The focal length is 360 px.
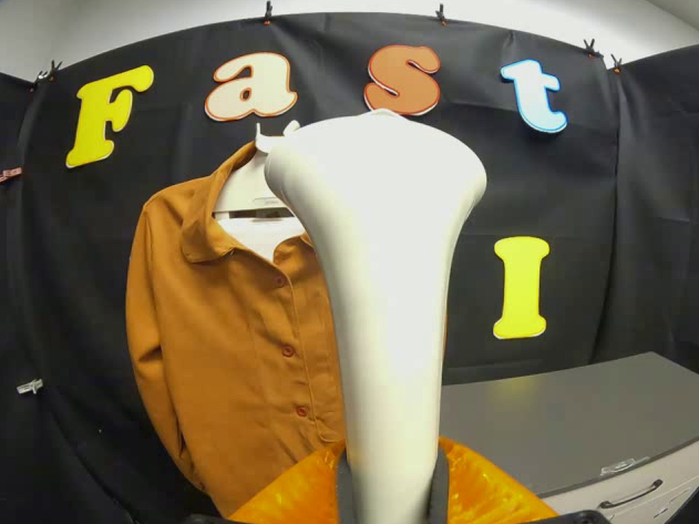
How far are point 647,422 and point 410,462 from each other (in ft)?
1.621

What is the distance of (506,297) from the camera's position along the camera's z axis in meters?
0.900

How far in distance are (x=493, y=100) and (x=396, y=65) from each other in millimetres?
283

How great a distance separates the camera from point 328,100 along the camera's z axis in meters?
0.832

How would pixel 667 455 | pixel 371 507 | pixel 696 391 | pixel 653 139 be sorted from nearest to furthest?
pixel 371 507
pixel 667 455
pixel 696 391
pixel 653 139

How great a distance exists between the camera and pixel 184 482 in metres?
0.837

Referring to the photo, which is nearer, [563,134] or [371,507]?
[371,507]

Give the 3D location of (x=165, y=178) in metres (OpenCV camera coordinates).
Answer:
(-0.462, -0.240, 0.801)

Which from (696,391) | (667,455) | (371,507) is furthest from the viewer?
(696,391)

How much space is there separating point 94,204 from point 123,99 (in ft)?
1.136

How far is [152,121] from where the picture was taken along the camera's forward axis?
786mm

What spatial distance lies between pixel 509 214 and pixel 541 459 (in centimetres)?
71.9

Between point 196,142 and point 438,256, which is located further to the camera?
point 196,142

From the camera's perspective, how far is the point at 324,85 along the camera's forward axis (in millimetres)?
825

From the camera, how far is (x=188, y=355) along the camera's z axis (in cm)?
42.6

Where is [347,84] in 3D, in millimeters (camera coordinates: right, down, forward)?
(-21, -526, 835)

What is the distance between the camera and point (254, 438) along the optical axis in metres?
0.430

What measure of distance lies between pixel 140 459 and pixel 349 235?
1195 mm

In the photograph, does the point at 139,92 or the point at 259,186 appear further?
the point at 139,92

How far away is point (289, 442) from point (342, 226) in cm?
44.4

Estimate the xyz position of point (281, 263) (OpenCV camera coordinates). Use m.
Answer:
(-0.081, 0.001, 0.428)

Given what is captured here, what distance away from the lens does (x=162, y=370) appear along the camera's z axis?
0.430 meters

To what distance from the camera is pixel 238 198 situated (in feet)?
1.484
